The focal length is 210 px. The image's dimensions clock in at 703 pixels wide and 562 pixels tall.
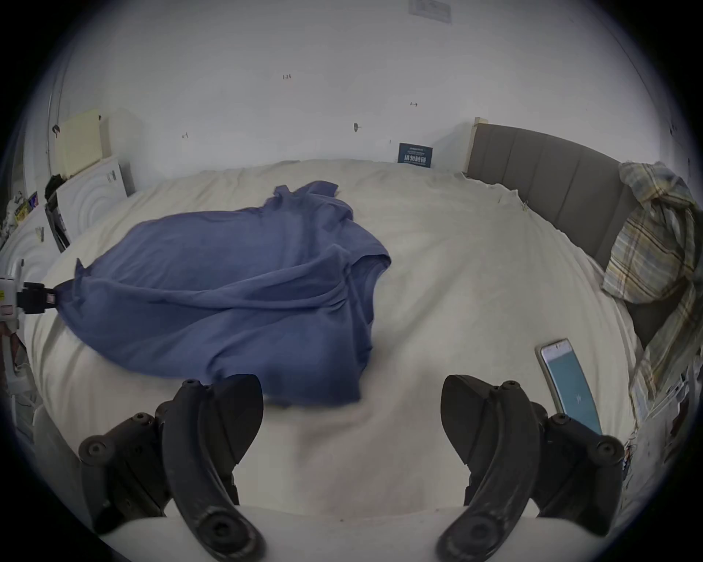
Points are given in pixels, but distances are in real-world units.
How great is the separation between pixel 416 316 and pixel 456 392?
11.4 centimetres

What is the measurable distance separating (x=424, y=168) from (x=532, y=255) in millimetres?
778

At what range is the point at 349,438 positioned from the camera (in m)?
0.124

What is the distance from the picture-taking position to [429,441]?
122 mm

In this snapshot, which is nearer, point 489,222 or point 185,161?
point 489,222

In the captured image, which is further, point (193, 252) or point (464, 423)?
point (193, 252)

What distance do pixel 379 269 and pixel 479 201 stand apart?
436 mm

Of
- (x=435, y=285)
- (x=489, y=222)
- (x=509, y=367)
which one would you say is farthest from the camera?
(x=489, y=222)

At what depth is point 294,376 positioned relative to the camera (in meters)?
0.165

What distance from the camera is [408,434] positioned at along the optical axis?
0.127 metres

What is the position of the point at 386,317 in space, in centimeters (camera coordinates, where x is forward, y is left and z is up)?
(20.8, -3.5, -3.6)

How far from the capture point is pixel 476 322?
203 millimetres

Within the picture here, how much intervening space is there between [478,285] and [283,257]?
0.852 ft

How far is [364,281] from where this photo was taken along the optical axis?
23.3cm

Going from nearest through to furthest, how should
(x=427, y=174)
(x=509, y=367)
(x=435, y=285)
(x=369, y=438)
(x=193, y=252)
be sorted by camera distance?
(x=369, y=438) < (x=509, y=367) < (x=435, y=285) < (x=193, y=252) < (x=427, y=174)

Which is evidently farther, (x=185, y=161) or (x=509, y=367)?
(x=185, y=161)

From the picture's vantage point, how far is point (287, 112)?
755 millimetres

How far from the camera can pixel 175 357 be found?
0.548 ft

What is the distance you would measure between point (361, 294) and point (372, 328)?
1.55 inches

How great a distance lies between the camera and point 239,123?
0.758m

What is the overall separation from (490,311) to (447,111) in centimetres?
107.0

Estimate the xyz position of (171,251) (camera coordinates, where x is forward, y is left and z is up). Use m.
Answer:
(0.267, 0.309, 0.052)

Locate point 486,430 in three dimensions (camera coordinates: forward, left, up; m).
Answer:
(0.061, -0.058, -0.064)
